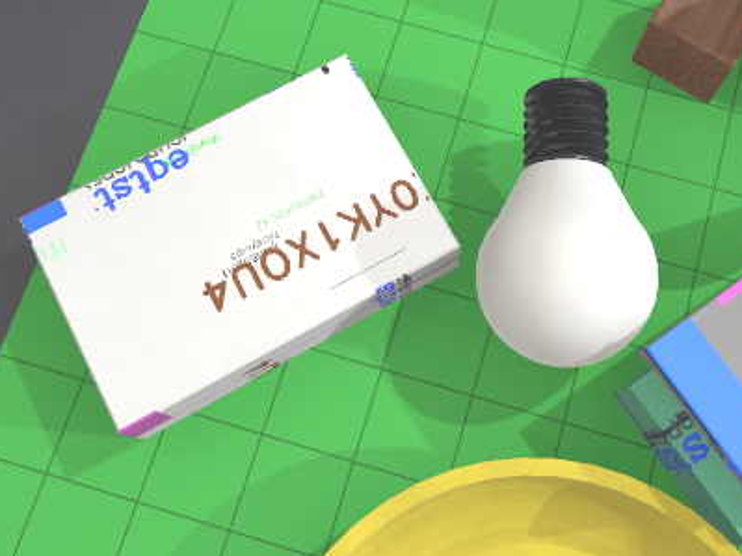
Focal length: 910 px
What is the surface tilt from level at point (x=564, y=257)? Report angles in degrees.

9

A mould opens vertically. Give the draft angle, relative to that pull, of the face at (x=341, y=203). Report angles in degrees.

90

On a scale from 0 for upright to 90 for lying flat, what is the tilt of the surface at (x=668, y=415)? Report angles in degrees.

89

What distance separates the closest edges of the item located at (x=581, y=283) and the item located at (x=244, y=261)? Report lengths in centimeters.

0.6

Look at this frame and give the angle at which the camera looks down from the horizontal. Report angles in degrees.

76

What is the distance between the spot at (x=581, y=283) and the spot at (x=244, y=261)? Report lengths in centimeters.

9.7

